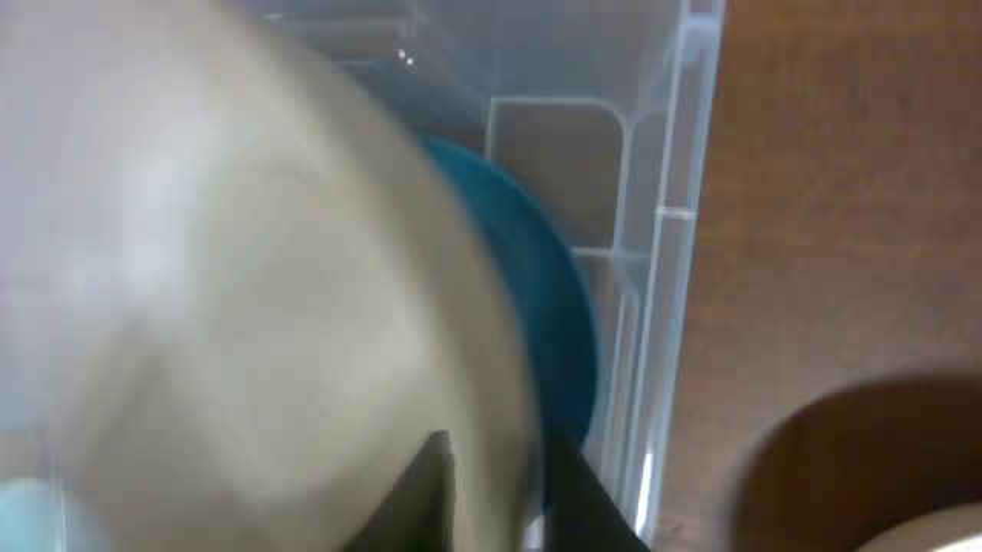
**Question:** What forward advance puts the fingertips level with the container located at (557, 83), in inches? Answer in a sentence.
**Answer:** The gripper's remaining advance to be level with the container located at (557, 83) is 7.5 in.

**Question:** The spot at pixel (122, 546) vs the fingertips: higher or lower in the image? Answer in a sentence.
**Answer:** In the image, the spot at pixel (122, 546) appears lower than the fingertips.

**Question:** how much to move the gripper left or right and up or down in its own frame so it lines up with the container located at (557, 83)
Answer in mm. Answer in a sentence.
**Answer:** The sideways and vertical offset from the gripper's axis to the container located at (557, 83) is 34 mm to the right and 55 mm up.

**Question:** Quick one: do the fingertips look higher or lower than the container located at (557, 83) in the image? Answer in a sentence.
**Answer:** The fingertips are lower in the image.

